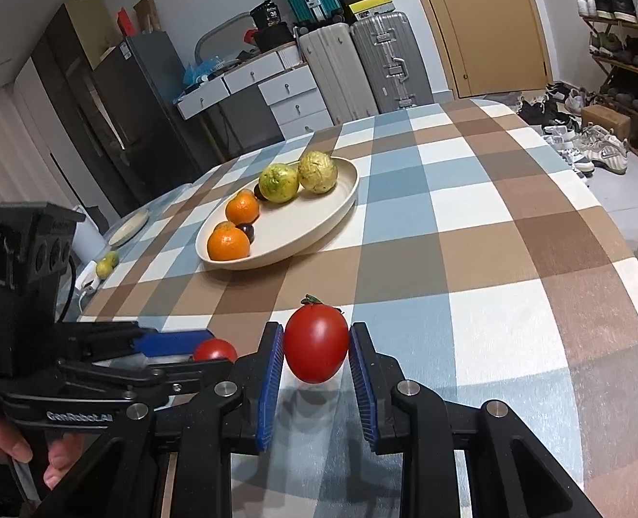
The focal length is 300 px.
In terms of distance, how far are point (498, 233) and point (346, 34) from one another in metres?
1.804

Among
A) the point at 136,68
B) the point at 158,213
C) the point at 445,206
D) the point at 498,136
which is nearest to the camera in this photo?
the point at 445,206

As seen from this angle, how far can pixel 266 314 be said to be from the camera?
0.239 meters

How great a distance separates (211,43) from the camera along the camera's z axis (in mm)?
1890

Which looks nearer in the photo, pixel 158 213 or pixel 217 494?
pixel 217 494

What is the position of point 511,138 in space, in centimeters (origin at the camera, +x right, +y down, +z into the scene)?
(25.3, -15.8, 30.7)

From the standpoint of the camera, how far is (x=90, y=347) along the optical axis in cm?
13.4

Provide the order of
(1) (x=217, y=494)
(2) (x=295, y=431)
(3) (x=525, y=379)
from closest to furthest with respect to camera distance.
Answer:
1. (1) (x=217, y=494)
2. (3) (x=525, y=379)
3. (2) (x=295, y=431)

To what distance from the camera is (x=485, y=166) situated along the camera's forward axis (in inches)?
11.03

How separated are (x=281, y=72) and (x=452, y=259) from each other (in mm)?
1960

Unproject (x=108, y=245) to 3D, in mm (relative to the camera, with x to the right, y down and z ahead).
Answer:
(-890, -58, 1025)

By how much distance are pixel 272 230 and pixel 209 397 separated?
277mm

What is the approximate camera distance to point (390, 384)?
8.0cm

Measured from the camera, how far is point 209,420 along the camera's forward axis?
0.062 m

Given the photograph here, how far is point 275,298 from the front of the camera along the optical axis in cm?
25.0

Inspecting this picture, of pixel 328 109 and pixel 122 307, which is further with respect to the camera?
pixel 328 109

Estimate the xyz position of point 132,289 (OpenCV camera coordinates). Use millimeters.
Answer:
(-281, 47, 383)

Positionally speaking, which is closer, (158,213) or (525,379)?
(525,379)

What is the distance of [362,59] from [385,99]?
307 millimetres

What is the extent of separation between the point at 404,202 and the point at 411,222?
0.037 m

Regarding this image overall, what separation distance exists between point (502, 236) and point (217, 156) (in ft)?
8.316

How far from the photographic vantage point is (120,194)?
2621 mm

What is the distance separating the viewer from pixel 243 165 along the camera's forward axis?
2.049 feet
